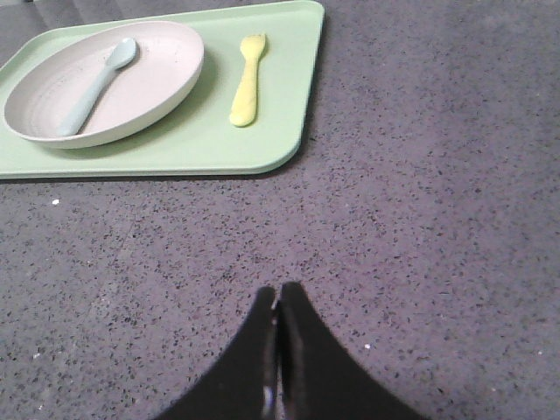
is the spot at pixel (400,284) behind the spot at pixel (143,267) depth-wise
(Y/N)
N
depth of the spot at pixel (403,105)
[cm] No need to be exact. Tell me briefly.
Estimated at 35 centimetres.
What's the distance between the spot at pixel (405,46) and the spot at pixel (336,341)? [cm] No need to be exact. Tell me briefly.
Close to 38 centimetres.
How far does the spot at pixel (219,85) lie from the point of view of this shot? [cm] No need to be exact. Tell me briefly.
Depth: 42 centimetres.
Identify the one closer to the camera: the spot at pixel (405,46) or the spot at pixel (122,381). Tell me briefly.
The spot at pixel (122,381) is the nearer one.
